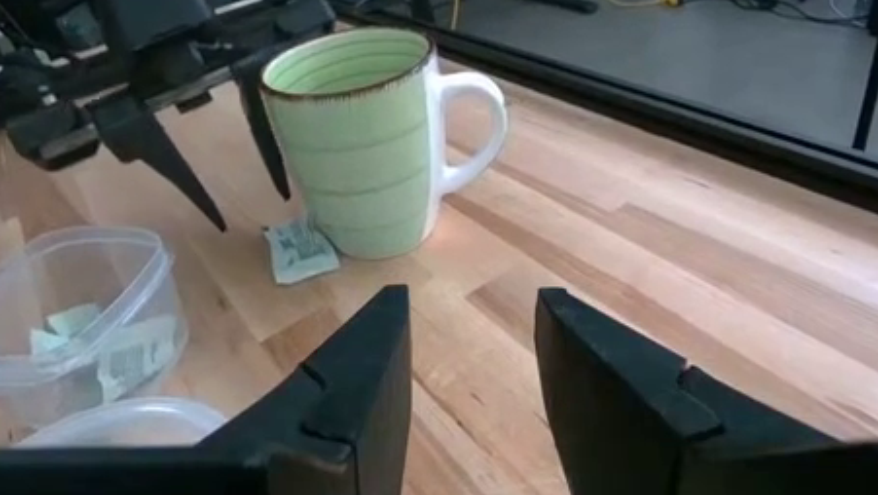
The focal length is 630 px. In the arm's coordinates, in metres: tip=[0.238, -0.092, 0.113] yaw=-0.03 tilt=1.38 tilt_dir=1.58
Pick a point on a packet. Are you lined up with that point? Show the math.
Packet: at (298, 248)
Where the gripper would land if lowered straight down: below the image
Error right in the image ≈ -0.103 m
Error up in the image ≈ 0.203 m
Image right, in the arm's axes = (cos(yaw), sin(yaw)) = (cos(-0.03), sin(-0.03)) = (1.000, -0.030)
Image up, in the arm's axes = (-sin(yaw), cos(yaw)) = (0.030, 1.000)
Move = error right * image right + error up * image up = -0.103 * (1.000, -0.030) + 0.203 * (0.030, 1.000) = (-0.097, 0.206) m
Goal = tip + move = (0.238, -0.092) + (-0.097, 0.206) = (0.141, 0.114) m
Distance to move = sqrt((-0.097)^2 + 0.206^2) = 0.228 m
Lined up (within 0.02 m)? 0.228 >= 0.02, so no
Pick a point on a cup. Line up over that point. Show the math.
Cup: at (363, 133)
Where the gripper would land if lowered straight down: below the image
Error right in the image ≈ -0.046 m
Error up in the image ≈ 0.176 m
Image right, in the arm's axes = (cos(yaw), sin(yaw)) = (cos(-0.03), sin(-0.03)) = (1.000, -0.030)
Image up, in the arm's axes = (-sin(yaw), cos(yaw)) = (0.030, 1.000)
Move = error right * image right + error up * image up = -0.046 * (1.000, -0.030) + 0.176 * (0.030, 1.000) = (-0.041, 0.177) m
Goal = tip + move = (0.238, -0.092) + (-0.041, 0.177) = (0.197, 0.085) m
Distance to move = sqrt((-0.041)^2 + 0.177^2) = 0.182 m
Lined up before moving (within 0.02 m)? 0.182 >= 0.02, so no
